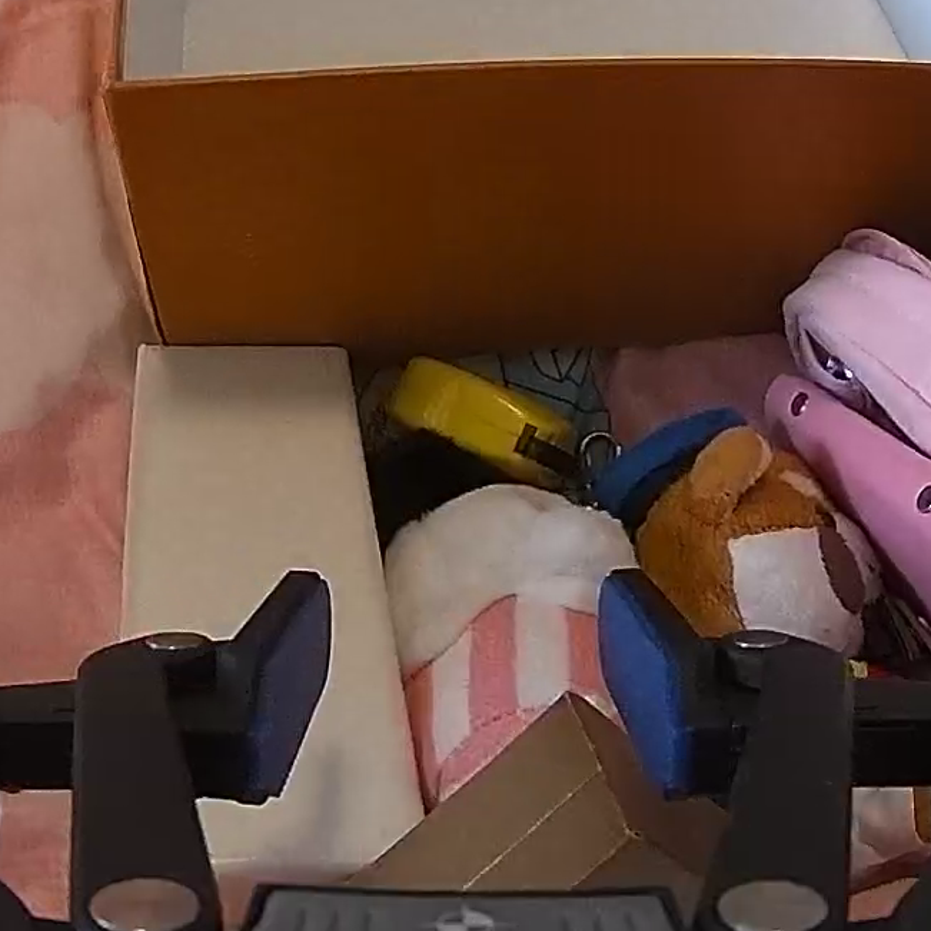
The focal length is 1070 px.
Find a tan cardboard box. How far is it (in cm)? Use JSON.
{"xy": [542, 818], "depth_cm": 15.7}
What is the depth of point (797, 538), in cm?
23.7
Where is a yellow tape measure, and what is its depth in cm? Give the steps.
Location: (474, 408)
Endpoints: (397, 383), (574, 460)
Size in pixels = sqrt((574 - 397)**2 + (460 - 383)**2) = 193 px
Real size ~ 5.1 cm
Depth = focal length * real size / size in pixels = 1070 * 5.1 / 193 = 28.3 cm
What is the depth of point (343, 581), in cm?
23.3
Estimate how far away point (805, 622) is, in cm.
23.2
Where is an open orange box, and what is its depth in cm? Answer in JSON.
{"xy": [602, 188], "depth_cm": 25.4}
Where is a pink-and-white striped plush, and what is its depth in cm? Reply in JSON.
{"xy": [501, 644], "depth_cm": 21.4}
